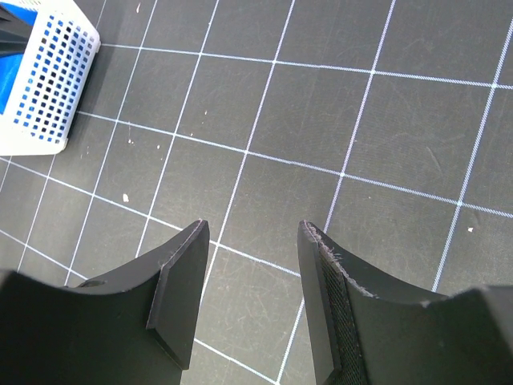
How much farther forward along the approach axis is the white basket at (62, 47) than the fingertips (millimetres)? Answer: Close to 317 millimetres.
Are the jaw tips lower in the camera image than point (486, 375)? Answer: No.
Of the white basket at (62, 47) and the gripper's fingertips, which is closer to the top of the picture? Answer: The white basket at (62, 47) is nearer the top of the picture than the gripper's fingertips.
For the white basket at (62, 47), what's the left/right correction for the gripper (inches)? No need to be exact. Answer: Around 10 inches left.
